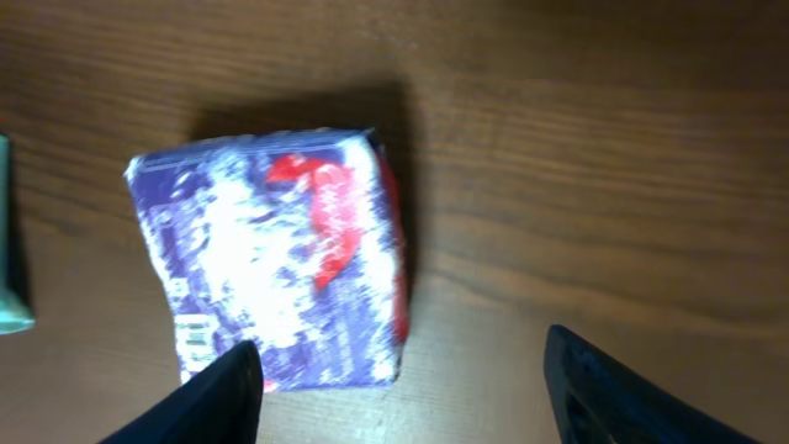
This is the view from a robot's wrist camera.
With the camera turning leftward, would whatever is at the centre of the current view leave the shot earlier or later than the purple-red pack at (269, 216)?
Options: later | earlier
earlier
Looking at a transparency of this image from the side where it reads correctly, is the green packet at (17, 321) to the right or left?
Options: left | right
left
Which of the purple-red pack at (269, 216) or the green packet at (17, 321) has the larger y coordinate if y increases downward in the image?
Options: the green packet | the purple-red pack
the green packet
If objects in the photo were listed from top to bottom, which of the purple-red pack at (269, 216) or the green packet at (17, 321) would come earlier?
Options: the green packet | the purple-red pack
the purple-red pack
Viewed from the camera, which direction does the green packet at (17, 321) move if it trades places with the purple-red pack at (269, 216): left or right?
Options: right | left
right
